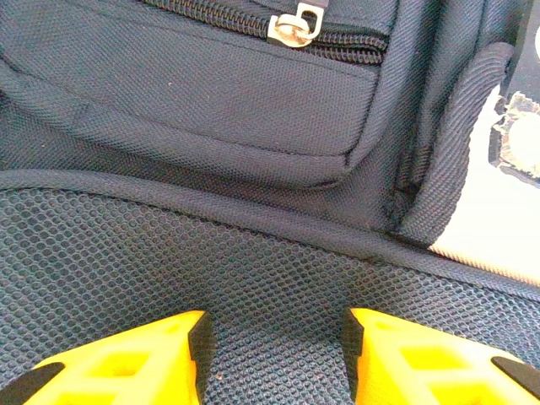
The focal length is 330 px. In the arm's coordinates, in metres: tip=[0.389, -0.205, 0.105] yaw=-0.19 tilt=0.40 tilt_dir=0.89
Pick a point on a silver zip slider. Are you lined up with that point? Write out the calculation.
Silver zip slider: pixel (288, 29)
Going straight down, the gripper lands at: (265, 301)
Error right in the picture ≈ 0.010 m
Error up in the picture ≈ 0.091 m
Picture right, in the arm's axes = (cos(yaw), sin(yaw)) = (cos(-0.19), sin(-0.19)) = (0.982, -0.189)
Picture up, in the arm's axes = (-sin(yaw), cos(yaw)) = (0.189, 0.982)
Move = error right · picture right + error up · picture up = 0.010 · (0.982, -0.189) + 0.091 · (0.189, 0.982) = (0.027, 0.087) m
Target = tip + move = (0.389, -0.205) + (0.027, 0.087) = (0.416, -0.118) m
Length of the move = √(0.027² + 0.087²) = 0.091 m
Lined up (within 0.02 m)? 0.091 ≥ 0.02, so no
